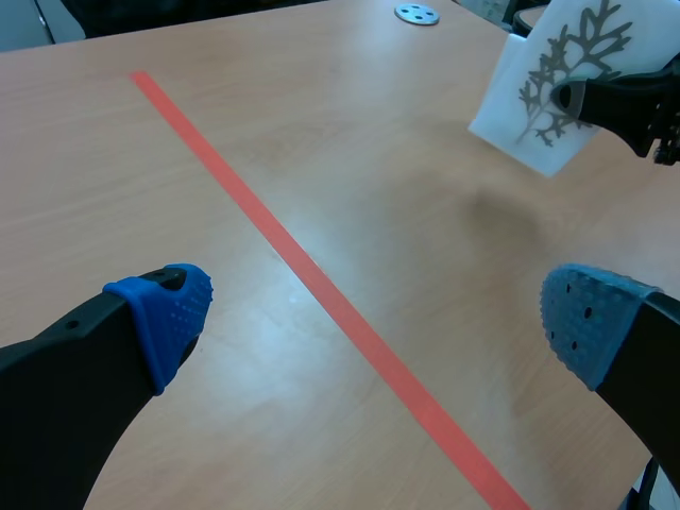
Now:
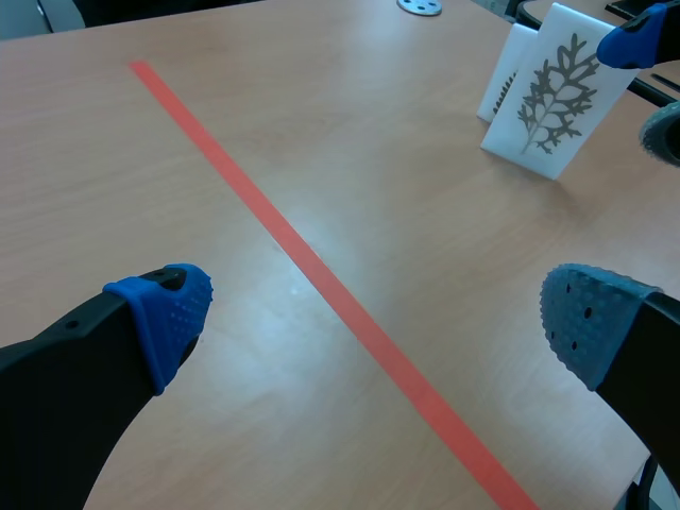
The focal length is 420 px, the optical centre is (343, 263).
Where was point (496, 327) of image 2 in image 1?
[494, 335]
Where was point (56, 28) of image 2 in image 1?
[58, 38]
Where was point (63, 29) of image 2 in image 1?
[64, 40]
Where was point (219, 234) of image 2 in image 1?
[218, 243]
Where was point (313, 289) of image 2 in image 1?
[312, 298]
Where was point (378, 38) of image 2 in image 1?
[376, 48]
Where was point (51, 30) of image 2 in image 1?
[53, 40]
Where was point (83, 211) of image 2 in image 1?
[83, 221]
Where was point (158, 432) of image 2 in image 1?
[158, 442]
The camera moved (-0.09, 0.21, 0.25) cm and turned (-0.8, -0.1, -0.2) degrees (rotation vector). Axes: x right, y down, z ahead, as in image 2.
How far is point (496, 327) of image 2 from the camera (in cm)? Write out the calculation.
Same point in image 1: (494, 335)
Lens distortion: small
Without the rotation = (494, 335) rotated by (0.8, 0.1, 0.2) degrees = (494, 330)
Parallax in y = 330 - 327 = 3 px, too small to triangulate
Depth by eye ≈ 31.6 cm
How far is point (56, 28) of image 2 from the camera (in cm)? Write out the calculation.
Same point in image 1: (58, 38)
Lens distortion: small
Without the rotation = (58, 38) rotated by (0.8, 0.1, 0.2) degrees = (58, 30)
Parallax in x = 58 - 56 = 2 px, too small to triangulate
Depth by eye ≈ 88.6 cm
